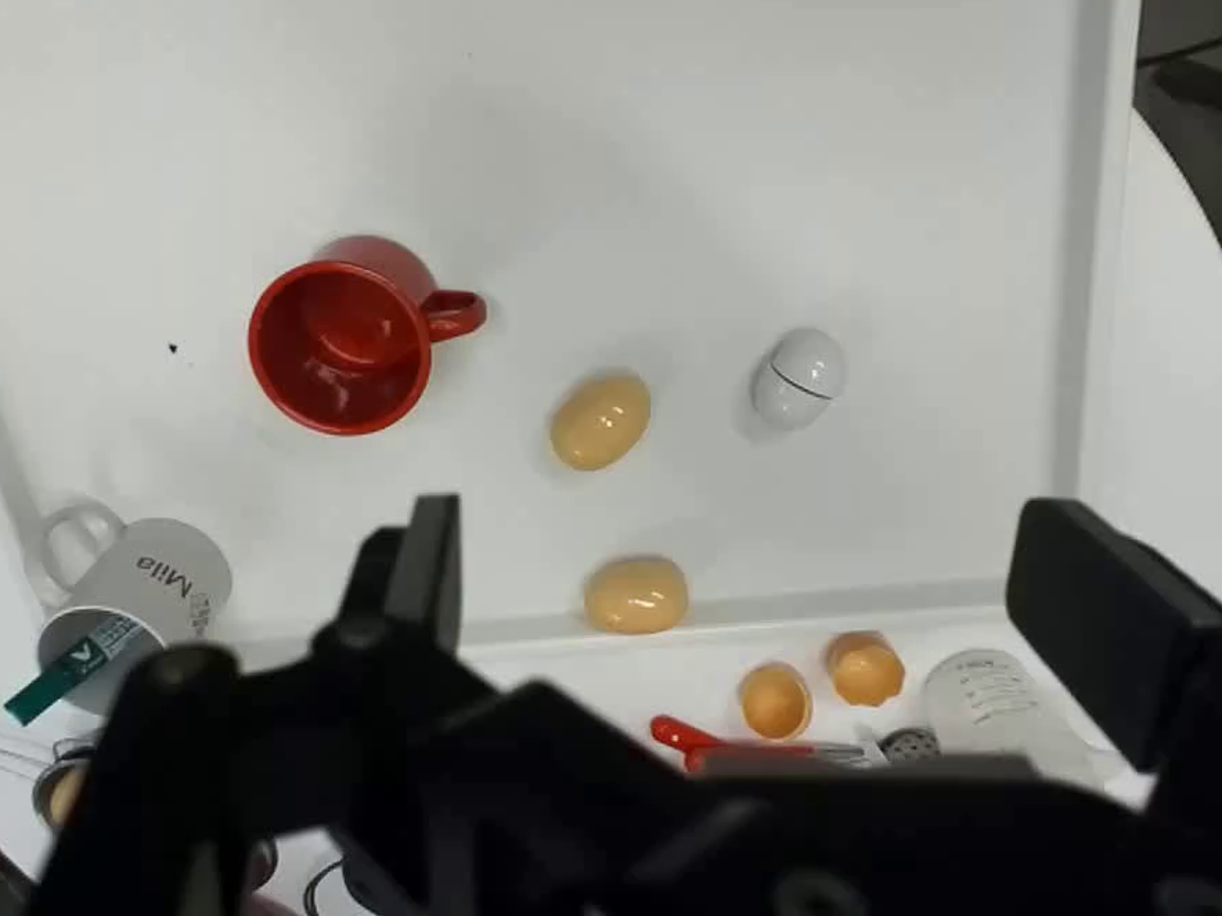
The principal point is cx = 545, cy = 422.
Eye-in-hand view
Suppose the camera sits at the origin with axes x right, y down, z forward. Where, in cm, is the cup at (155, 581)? (-22.9, 9.6, 60.0)
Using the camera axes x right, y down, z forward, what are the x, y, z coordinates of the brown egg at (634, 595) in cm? (5.5, 10.7, 61.5)
